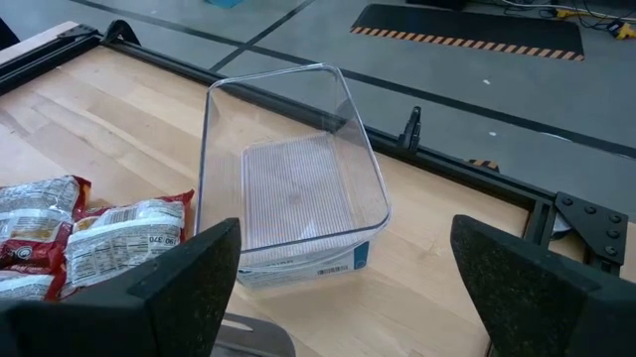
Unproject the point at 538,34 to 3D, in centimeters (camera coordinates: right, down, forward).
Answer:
(147.5, -96.3, 213.3)

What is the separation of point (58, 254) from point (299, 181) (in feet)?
0.866

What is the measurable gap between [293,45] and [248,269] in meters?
2.356

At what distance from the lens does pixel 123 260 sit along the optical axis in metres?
0.314

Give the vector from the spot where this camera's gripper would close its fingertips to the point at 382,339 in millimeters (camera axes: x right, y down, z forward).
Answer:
(46, 123, 172)

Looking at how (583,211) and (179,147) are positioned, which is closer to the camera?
(583,211)

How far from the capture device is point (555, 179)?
1.385 metres

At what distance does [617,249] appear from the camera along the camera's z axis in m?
0.286

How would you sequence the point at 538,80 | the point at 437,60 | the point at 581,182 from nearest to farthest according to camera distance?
the point at 581,182 → the point at 538,80 → the point at 437,60

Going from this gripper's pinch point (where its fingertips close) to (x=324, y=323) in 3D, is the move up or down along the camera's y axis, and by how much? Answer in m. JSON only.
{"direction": "down", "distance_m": 0.115}

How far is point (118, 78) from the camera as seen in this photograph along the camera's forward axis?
59.5 cm

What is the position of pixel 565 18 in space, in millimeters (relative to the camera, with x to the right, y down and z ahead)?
(1734, -1116, 2228)

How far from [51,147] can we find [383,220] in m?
0.522

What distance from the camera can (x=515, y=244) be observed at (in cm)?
8.1

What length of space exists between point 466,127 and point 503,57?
0.738 m

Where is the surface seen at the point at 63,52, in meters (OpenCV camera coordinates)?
(-0.516, -0.256, 0.648)

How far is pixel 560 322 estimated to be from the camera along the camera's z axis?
6.4 cm

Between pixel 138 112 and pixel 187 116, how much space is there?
9.0 centimetres

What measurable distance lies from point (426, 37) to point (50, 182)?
2376mm

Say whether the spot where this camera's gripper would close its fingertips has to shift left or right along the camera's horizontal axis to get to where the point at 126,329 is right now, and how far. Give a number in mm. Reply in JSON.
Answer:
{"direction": "left", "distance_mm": 42}

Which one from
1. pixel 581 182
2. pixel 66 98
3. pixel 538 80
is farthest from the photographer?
pixel 538 80

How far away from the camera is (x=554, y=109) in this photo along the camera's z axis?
166.4 centimetres

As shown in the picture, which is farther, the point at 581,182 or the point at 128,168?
the point at 581,182

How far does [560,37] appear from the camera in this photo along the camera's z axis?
209.1cm

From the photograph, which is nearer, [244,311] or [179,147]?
[244,311]

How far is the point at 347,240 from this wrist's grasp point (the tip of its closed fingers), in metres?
0.134

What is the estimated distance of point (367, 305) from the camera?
0.300 meters
